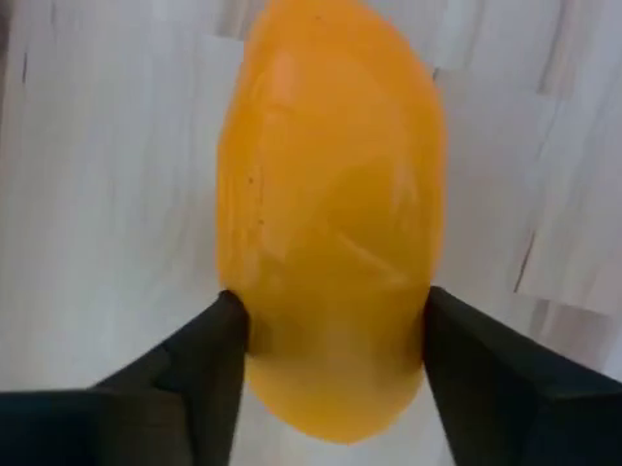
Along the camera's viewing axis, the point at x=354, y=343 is 100 millimeters out.
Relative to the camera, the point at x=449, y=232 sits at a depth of 141 millimeters.
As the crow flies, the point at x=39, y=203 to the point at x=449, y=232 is 140 millimeters.
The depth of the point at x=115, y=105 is 134 millimeters.
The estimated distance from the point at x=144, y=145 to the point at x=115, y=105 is 16 millimeters.
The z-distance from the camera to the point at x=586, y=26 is 129 millimeters.
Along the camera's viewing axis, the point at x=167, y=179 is 139 millimeters out.
